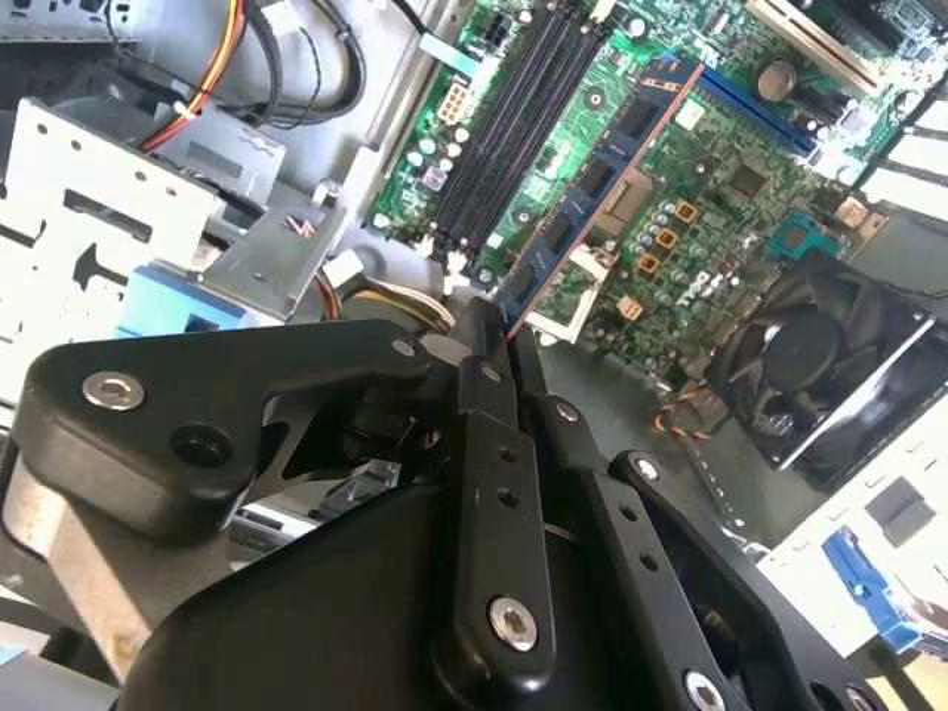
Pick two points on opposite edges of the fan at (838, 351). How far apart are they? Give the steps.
True size ≈ 9.1 cm
Edge pixels: (749, 435), (898, 295)
Apparent size = sqrt((898 - 749)^2 + (435 - 295)^2) = 204 px
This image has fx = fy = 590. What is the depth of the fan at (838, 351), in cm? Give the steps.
Distance from the camera = focal length * true size / apparent size = 590 * 9.1 / 204 = 26.3 cm
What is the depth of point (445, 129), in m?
0.321
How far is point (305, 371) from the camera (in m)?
0.087
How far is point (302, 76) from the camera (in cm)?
32.1
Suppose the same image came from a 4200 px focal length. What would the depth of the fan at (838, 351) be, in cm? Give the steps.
Distance from the camera = focal length * true size / apparent size = 4200 * 9.1 / 204 = 187.4 cm
